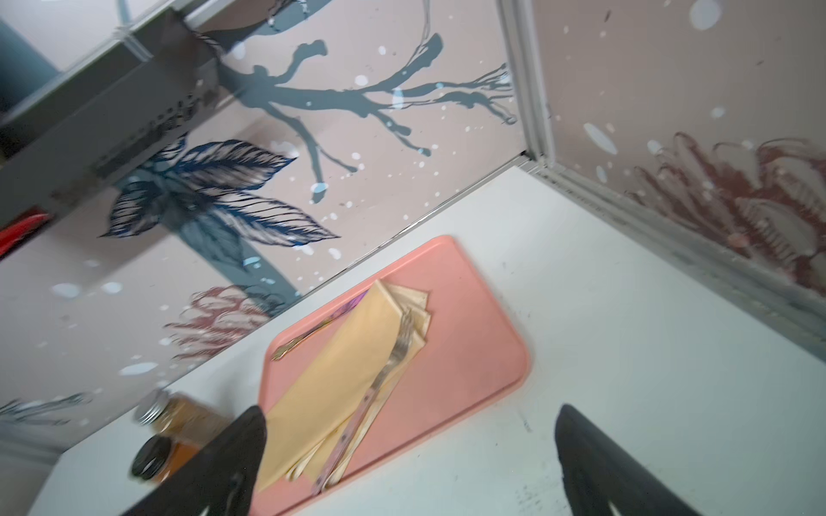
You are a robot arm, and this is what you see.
What is the depth gap between the gripper fingertips and the pink tray at (469, 358), along the approach direction only in cm? Answer: 19.7 centimeters
How far do the fingertips need to slide left or right to match up with the pink tray at (469, 358) in cm? Answer: right 6.8 centimeters
